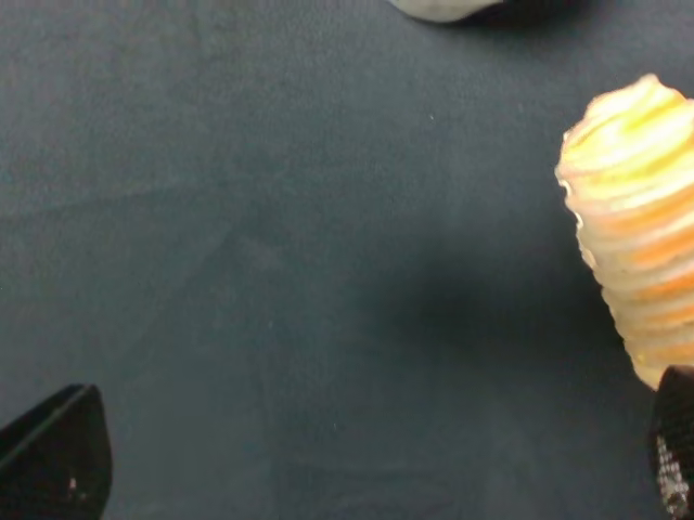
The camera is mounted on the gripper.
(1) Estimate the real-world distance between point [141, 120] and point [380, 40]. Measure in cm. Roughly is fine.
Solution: 11 cm
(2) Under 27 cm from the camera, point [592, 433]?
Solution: no
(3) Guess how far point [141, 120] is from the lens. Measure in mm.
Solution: 292 mm
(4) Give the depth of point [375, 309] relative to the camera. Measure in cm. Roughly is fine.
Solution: 32 cm
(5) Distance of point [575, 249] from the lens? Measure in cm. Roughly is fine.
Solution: 31 cm
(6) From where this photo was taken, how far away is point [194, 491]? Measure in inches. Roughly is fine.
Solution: 13 in
